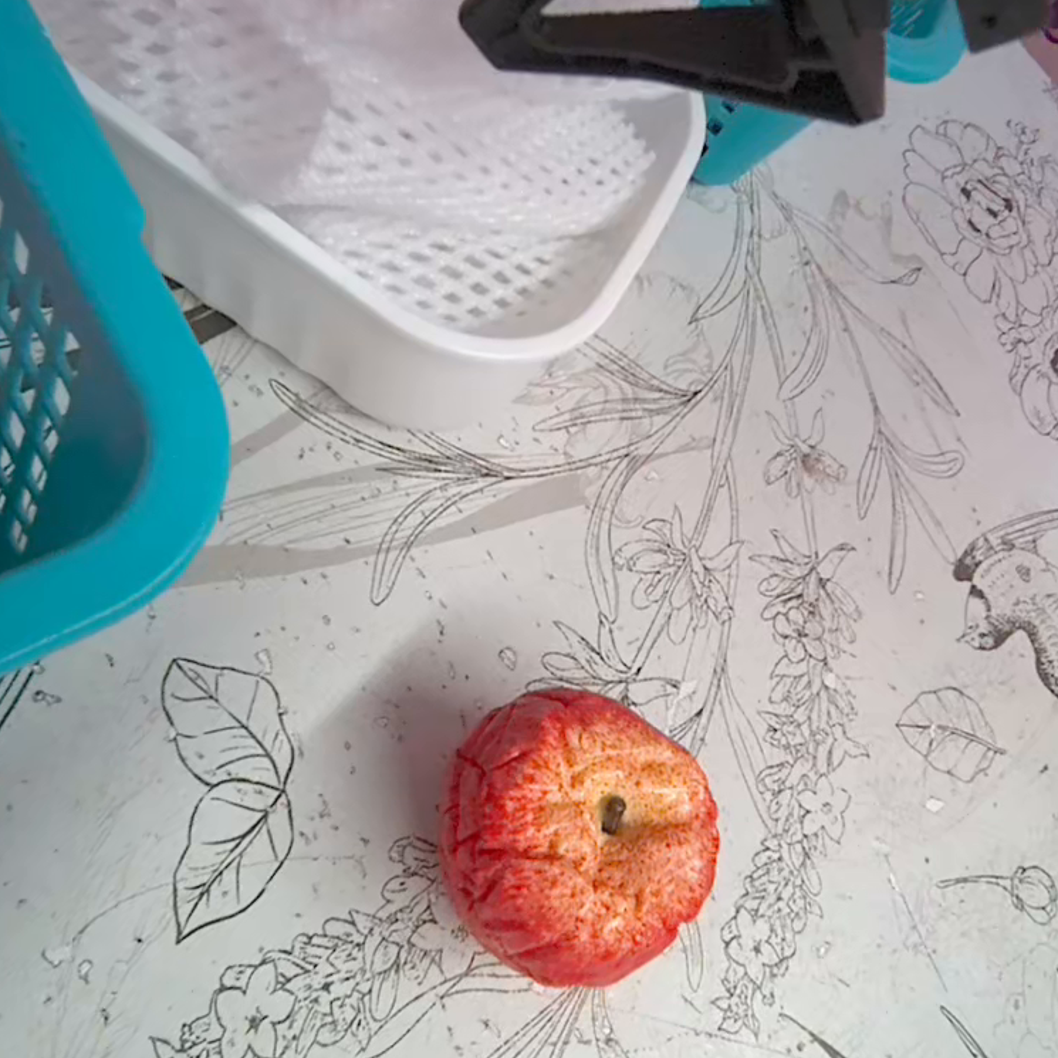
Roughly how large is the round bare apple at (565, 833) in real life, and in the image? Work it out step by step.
Actual span ≈ 6.4 cm
Edges: (457, 754), (686, 922)
Span in pixels = √((686 − 457)² + (922 − 754)²) = 284 px
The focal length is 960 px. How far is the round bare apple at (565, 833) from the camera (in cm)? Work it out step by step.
Depth = focal length × actual span / span in pixels = 960 × 6.4 / 284 = 21.6 cm
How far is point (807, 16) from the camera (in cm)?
16.8
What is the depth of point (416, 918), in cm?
25.4
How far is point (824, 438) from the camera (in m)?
0.378
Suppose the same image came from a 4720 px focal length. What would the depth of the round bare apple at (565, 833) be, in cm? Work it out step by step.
Depth = focal length × actual span / span in pixels = 4720 × 6.4 / 284 = 106.4 cm
